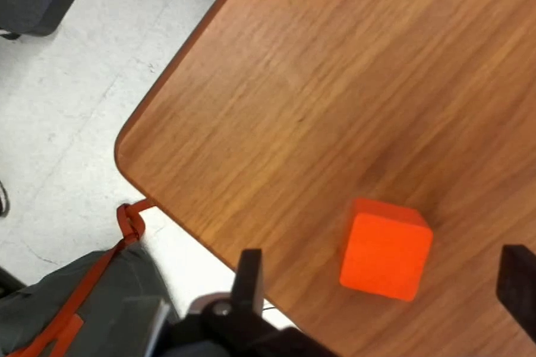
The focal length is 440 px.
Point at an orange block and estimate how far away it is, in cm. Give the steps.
Position in the image: (389, 242)
Edge pixels: (347, 241), (426, 258)
Size in the image = √((426 - 347)² + (258 - 241)²) = 81 px
Actual size ≈ 2.9 cm
Distance from the camera = focal length × actual size / size in the image = 440 × 2.9 / 81 = 15.8 cm
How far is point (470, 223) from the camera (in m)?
0.19
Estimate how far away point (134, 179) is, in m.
0.19
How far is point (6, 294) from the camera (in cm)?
101.6
